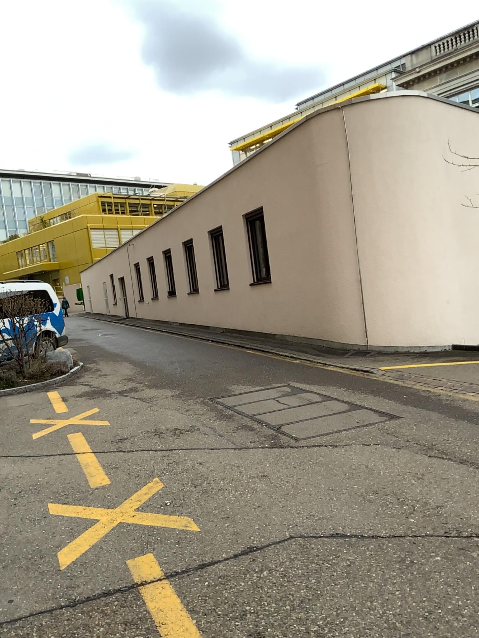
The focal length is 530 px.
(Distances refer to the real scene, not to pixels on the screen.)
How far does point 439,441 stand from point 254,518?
1.89m

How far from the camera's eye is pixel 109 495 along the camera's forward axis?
3.76 meters

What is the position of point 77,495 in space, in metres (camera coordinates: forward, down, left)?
(3.80, 1.32, 1.15)

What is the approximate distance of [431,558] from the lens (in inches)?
103

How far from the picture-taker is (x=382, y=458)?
402cm

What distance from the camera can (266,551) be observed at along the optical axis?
9.17 ft

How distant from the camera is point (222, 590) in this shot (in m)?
2.48

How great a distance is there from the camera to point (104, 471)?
4.22m

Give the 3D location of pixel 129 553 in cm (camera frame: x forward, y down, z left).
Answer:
(291, 133, 60)

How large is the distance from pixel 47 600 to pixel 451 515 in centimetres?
220

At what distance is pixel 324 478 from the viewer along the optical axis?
147 inches

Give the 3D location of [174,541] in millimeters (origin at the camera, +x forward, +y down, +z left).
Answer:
(3006, 1299, 362)

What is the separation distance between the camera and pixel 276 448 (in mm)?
4477

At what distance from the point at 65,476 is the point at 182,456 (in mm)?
939

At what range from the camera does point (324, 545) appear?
2805mm
